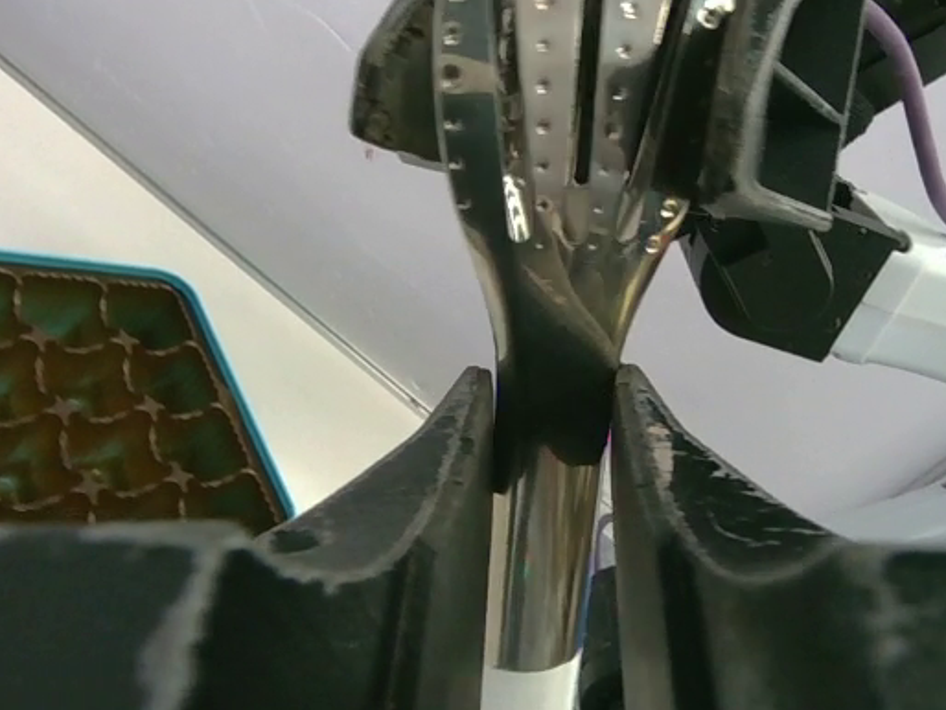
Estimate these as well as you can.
1. Is the teal box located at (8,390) sitting left or right of the fingertips?
Left
2. Distance the end effector must still advance to come level with the teal box? Report lengths in cm.
11.1 centimeters
